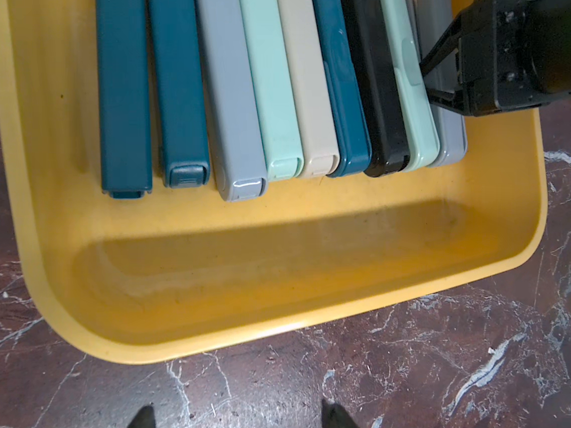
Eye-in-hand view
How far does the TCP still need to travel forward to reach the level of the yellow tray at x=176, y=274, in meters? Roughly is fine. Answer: The yellow tray at x=176, y=274 is 0.12 meters ahead.
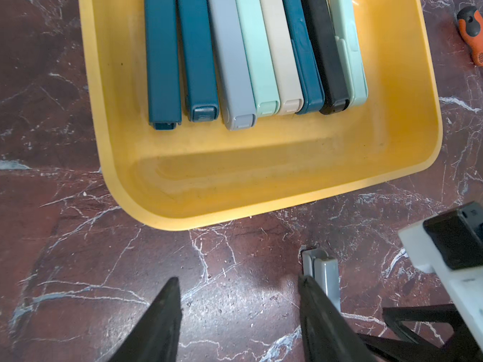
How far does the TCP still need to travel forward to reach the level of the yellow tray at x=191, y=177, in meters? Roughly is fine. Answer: The yellow tray at x=191, y=177 is 0.14 meters ahead.
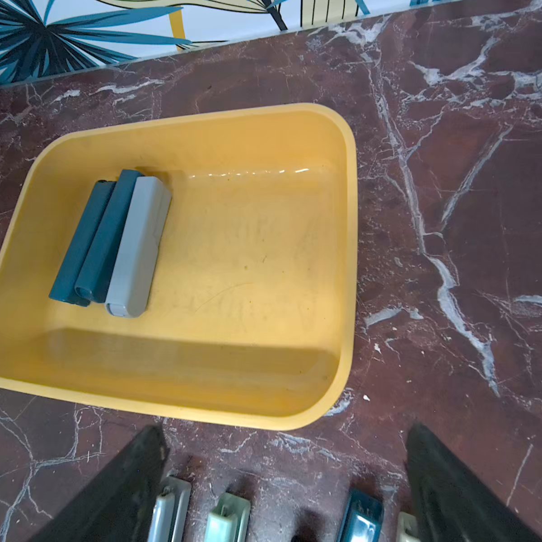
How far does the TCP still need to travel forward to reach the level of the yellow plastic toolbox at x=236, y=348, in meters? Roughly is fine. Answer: The yellow plastic toolbox at x=236, y=348 is 0.17 meters ahead.
